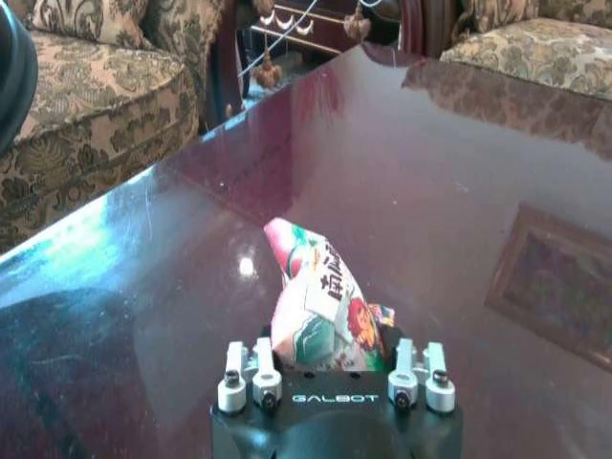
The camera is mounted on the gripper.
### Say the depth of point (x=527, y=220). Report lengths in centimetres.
31.7

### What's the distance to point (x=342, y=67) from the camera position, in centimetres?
58.7

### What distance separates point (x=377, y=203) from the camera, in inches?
12.8

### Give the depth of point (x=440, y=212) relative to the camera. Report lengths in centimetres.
32.0

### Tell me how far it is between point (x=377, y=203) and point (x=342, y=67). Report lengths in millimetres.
336

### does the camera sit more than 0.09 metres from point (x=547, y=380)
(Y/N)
Y

